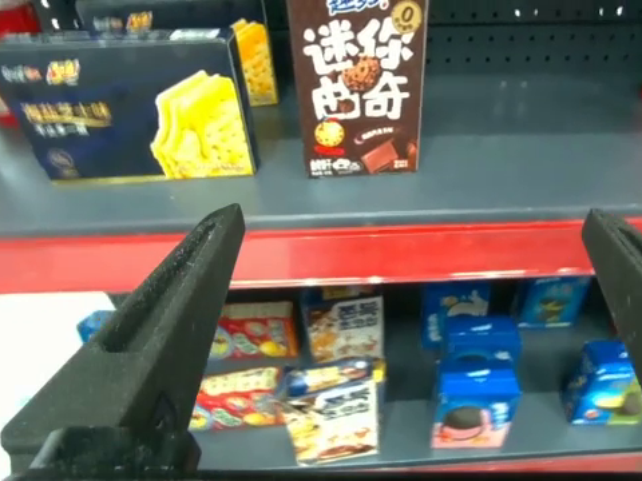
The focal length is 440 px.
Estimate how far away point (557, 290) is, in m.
0.681
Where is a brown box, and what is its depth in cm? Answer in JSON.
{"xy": [359, 39], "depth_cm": 27.5}
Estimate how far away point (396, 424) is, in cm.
59.5
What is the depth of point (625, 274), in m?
0.103
